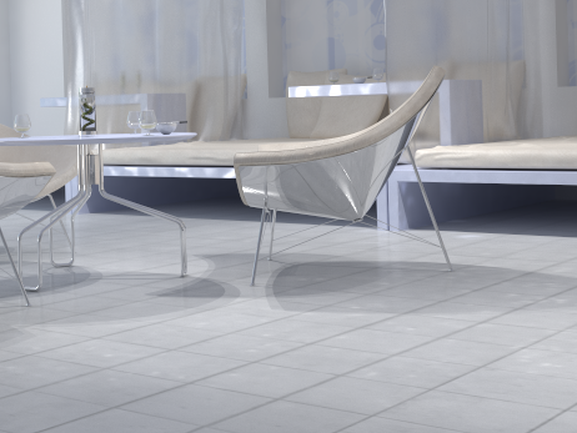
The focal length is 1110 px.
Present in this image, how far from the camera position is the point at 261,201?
3982 millimetres

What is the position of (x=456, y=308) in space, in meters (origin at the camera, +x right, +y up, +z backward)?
(0.50, -0.27, -3.44)

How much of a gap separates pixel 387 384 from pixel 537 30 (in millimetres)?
4962

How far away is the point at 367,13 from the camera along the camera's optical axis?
8.04m

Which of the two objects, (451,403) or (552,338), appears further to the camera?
(552,338)

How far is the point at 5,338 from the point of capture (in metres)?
3.05

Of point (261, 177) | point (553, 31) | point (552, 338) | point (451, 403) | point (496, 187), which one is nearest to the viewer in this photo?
point (451, 403)

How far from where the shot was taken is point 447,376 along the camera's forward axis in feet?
8.55

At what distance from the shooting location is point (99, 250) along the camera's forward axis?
4.99 m

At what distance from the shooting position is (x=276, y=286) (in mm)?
3906

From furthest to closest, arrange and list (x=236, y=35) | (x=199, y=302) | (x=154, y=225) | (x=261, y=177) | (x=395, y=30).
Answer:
(x=236, y=35)
(x=154, y=225)
(x=395, y=30)
(x=261, y=177)
(x=199, y=302)

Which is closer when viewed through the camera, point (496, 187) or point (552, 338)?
point (552, 338)

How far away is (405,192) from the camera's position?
5.59m

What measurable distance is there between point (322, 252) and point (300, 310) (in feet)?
4.43

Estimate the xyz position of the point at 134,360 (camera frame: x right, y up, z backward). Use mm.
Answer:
(-386, -358, -2785)

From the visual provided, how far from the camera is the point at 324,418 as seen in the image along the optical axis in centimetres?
226

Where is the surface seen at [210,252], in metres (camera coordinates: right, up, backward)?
(-0.34, -0.16, -4.84)

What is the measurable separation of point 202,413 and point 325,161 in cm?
161

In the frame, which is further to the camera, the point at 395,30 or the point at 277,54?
the point at 277,54

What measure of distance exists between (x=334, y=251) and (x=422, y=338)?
1.82 meters

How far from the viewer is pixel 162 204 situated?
7436 mm

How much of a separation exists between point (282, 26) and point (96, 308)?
5.29m

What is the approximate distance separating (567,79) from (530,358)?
189 inches
